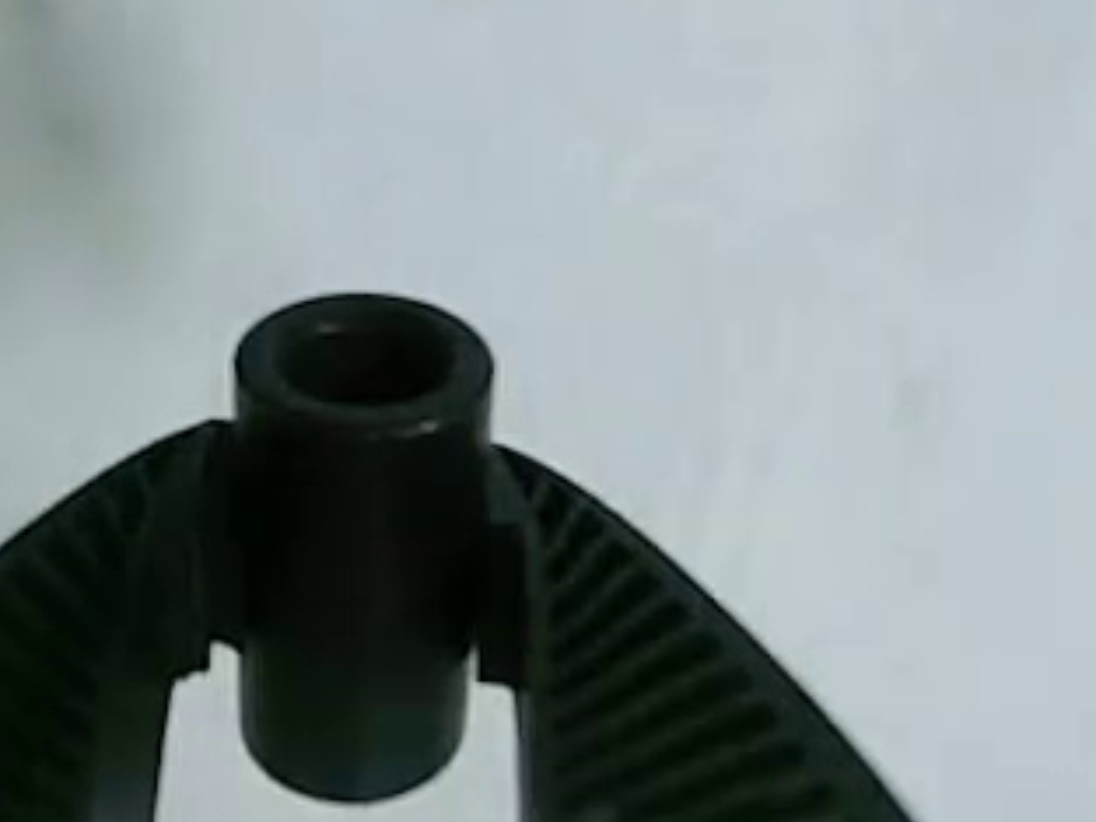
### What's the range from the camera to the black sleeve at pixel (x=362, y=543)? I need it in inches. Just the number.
5

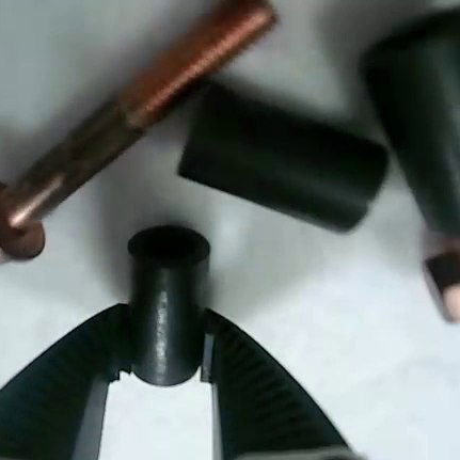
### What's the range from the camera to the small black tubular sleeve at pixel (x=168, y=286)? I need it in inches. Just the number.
4

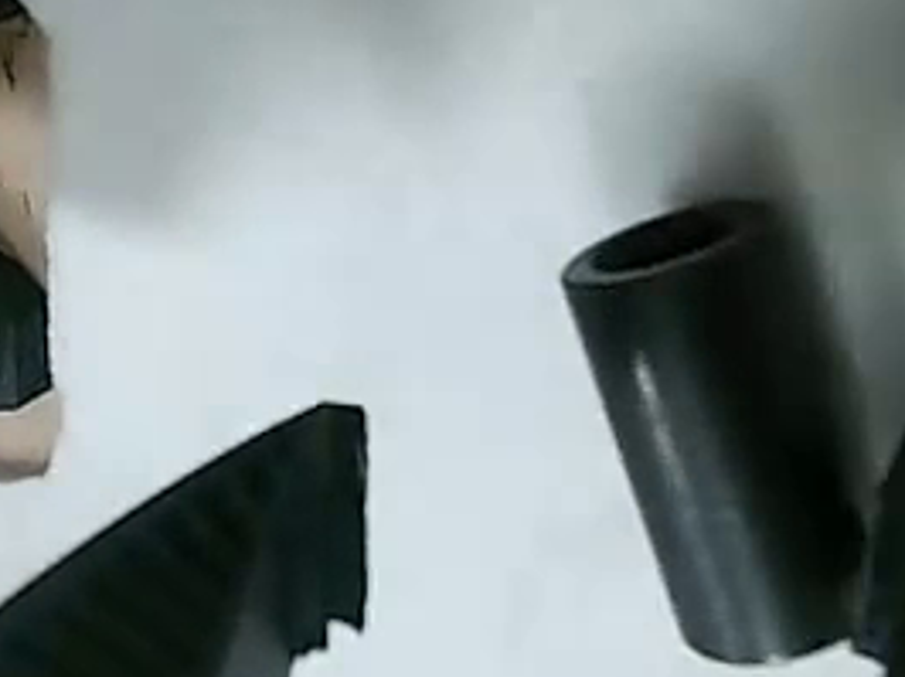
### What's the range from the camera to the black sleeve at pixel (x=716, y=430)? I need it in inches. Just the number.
5

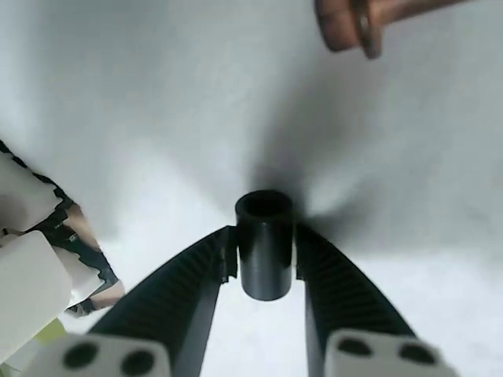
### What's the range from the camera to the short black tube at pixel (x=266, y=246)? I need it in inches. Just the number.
5

